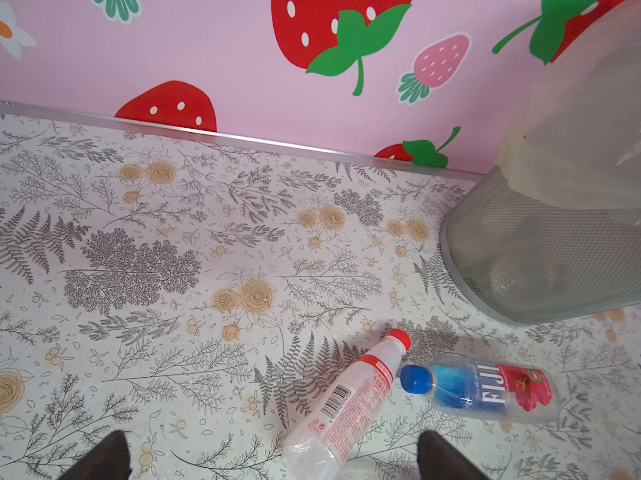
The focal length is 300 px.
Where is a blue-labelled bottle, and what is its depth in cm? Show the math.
Location: (478, 388)
Endpoints: (400, 376), (558, 400)
Size in the image = sqrt((558 - 400)^2 + (400 - 376)^2) = 160 px
Physical size ≈ 17.5 cm
Depth = focal length * physical size / size in the image = 300 * 17.5 / 160 = 32.8 cm
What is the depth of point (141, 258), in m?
0.373
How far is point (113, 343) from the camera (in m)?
0.331
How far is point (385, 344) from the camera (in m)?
0.360
